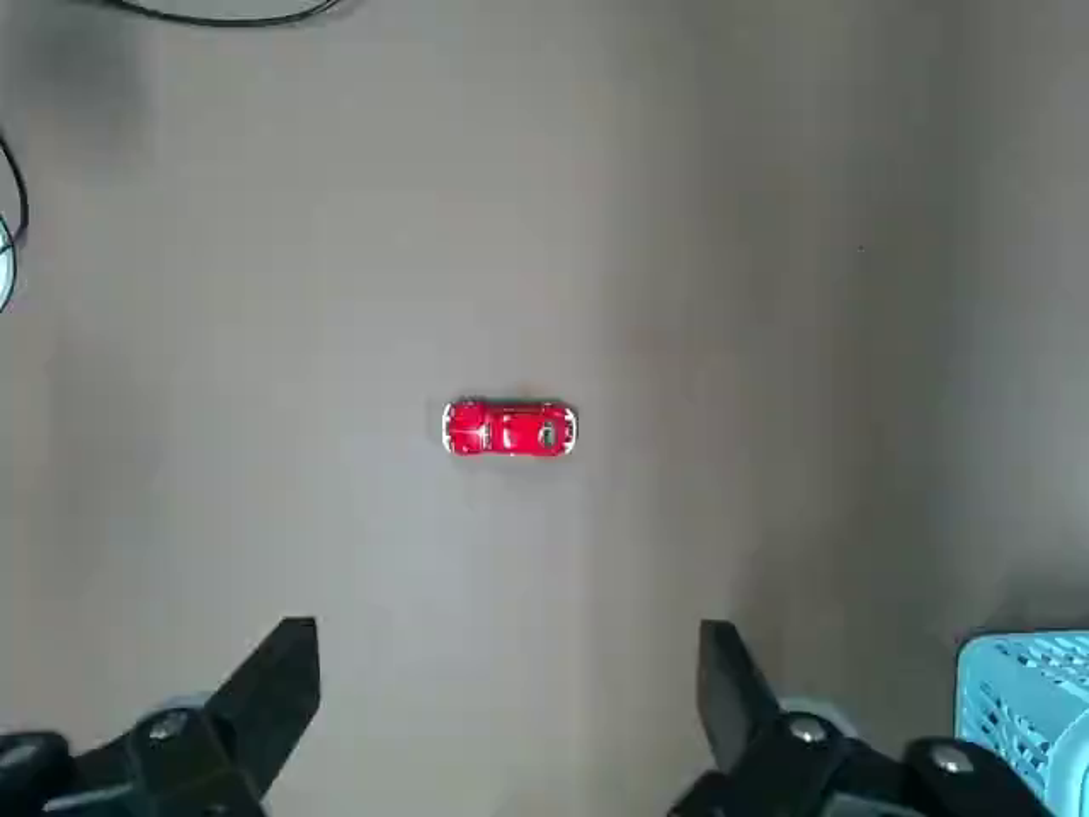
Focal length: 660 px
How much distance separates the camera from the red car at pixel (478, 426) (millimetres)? 570 mm
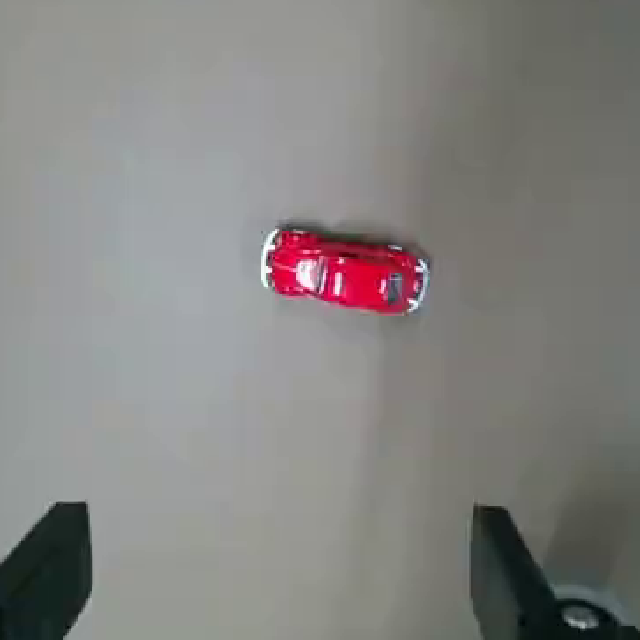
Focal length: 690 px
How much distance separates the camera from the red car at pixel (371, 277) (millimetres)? 465 mm
